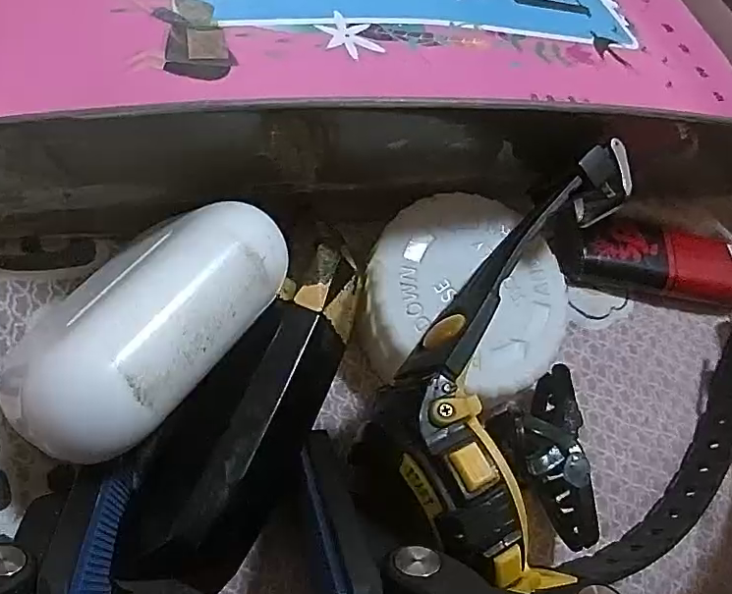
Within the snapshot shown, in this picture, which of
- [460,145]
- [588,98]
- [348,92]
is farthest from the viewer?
[588,98]

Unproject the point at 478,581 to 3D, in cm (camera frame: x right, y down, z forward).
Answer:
(1.8, 3.9, 7.8)

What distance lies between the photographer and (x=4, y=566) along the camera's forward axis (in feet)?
0.216

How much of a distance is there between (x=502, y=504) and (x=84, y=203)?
3.82 inches

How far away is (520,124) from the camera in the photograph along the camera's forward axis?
4.90 inches

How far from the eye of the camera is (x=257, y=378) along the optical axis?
0.106m

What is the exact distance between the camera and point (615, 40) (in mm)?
201

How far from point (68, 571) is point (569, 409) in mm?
108

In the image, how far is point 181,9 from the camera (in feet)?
0.492

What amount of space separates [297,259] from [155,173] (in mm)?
34

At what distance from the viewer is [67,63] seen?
130 mm

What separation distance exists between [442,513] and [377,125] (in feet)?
0.234

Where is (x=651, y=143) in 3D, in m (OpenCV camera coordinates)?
(0.078, -0.039, 0.146)

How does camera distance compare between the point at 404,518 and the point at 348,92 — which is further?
the point at 348,92

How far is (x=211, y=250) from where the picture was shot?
0.323 ft

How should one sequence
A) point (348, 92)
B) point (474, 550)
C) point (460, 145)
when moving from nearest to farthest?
point (474, 550)
point (460, 145)
point (348, 92)

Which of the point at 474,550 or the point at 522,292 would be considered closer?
the point at 474,550

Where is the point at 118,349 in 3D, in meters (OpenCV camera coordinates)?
(-0.036, 0.008, 0.084)

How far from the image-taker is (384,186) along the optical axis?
0.135 m

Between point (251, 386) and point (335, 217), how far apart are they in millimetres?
50

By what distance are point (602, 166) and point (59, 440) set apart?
0.132 metres

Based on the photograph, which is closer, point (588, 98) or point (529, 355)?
point (529, 355)

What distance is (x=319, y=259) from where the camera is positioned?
125mm
